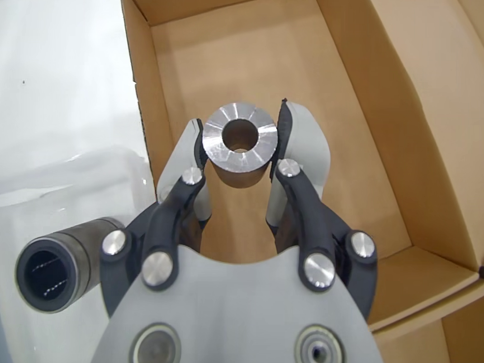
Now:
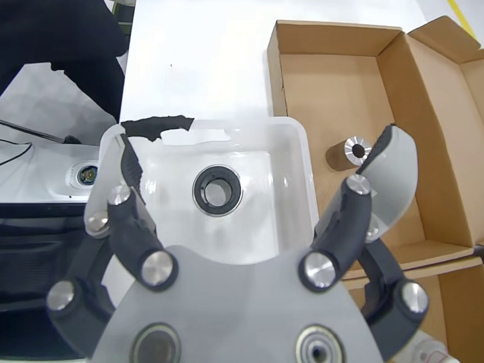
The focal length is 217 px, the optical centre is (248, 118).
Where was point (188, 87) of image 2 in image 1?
[47, 105]
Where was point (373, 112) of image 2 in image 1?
[316, 73]
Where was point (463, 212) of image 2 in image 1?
[461, 217]
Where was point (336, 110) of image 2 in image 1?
[258, 85]
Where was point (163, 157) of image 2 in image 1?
[30, 209]
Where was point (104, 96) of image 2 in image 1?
hidden
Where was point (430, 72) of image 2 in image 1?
out of view
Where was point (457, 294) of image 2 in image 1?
[461, 317]
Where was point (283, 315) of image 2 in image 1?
on the gripper
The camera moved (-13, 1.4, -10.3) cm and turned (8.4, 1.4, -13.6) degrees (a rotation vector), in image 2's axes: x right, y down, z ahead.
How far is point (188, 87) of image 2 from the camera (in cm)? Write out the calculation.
In image 1: (47, 105)
Lens distortion: too large to triangulate
Depth by eye ≈ 33.2 cm
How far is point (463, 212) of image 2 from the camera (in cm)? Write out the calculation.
In image 1: (461, 217)
Lens distortion: too large to triangulate
Depth by eye ≈ 23.8 cm
